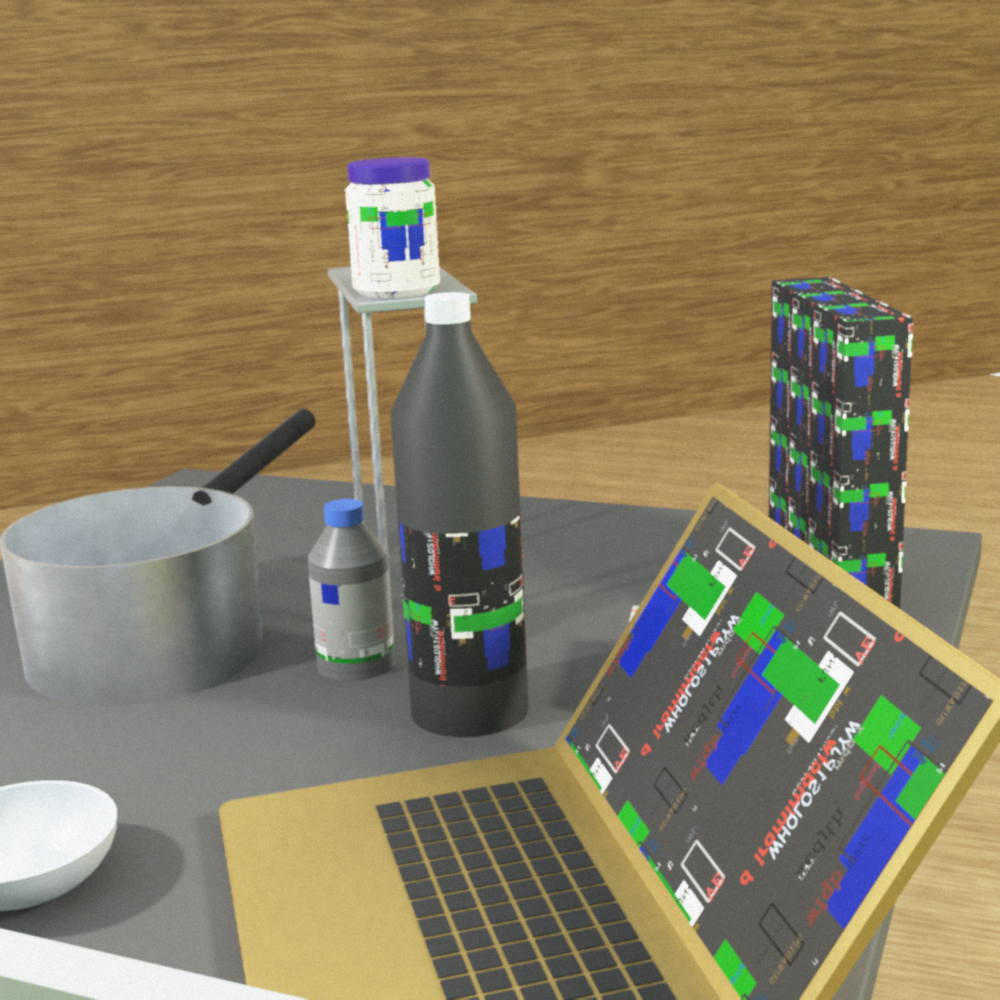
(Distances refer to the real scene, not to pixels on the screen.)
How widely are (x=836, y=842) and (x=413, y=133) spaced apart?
3777 millimetres

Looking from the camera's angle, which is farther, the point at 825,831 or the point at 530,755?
the point at 530,755

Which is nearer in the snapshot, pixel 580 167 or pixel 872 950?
pixel 872 950

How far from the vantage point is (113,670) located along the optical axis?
1.112 m

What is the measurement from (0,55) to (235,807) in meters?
3.404

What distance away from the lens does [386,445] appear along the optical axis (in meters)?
4.498

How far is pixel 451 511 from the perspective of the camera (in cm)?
99.4

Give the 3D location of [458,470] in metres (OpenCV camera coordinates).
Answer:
(-0.028, -0.020, 0.985)

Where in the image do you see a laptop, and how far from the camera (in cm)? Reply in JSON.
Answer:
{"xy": [647, 808], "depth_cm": 86.9}

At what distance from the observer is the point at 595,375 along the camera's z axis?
183.71 inches

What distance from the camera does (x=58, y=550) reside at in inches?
48.99

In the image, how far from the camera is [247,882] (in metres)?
0.856

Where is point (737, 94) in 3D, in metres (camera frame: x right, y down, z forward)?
(0.744, -1.270, 4.559)

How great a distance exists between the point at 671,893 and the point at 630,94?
3925 mm

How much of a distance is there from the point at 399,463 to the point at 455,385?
0.070m

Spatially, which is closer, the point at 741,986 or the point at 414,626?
the point at 741,986

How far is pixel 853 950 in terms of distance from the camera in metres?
0.675

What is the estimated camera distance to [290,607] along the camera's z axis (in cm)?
130.0

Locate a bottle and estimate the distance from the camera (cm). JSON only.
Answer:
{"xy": [350, 597], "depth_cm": 112.5}
